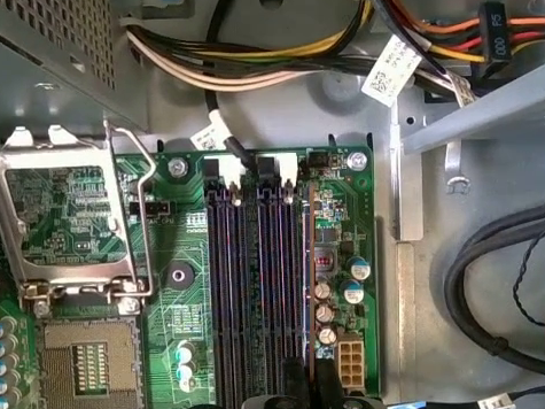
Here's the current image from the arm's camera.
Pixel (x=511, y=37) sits 16.5 cm from the camera.
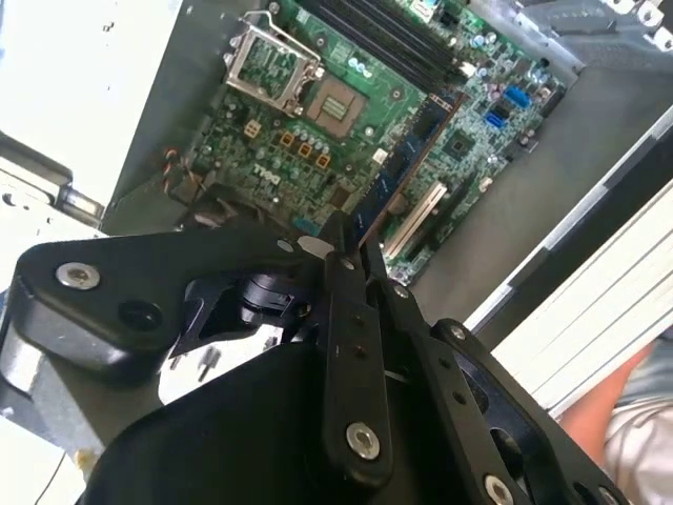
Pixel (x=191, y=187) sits 34.8 cm from the camera.
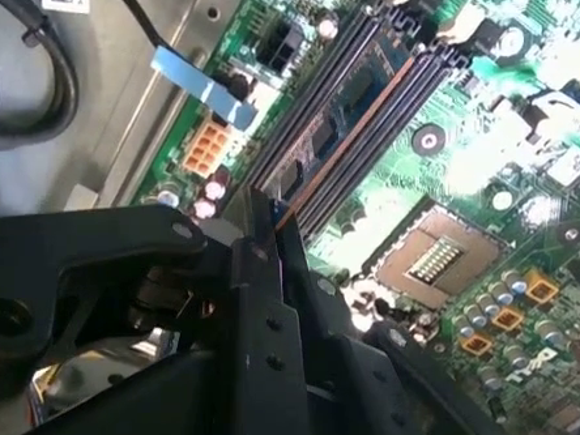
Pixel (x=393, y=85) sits 17.1 cm from the camera.
